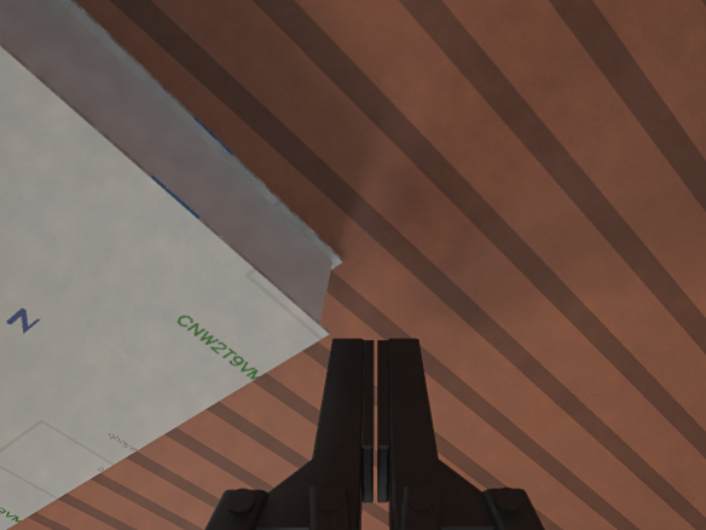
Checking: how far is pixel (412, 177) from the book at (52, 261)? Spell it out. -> Seven centimetres.
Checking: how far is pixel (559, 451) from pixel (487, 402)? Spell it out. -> Three centimetres.
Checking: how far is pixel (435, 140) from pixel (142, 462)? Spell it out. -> Fifteen centimetres.
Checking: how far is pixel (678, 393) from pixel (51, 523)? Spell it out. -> Twenty-two centimetres.
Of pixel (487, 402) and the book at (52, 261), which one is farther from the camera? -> Pixel (487, 402).
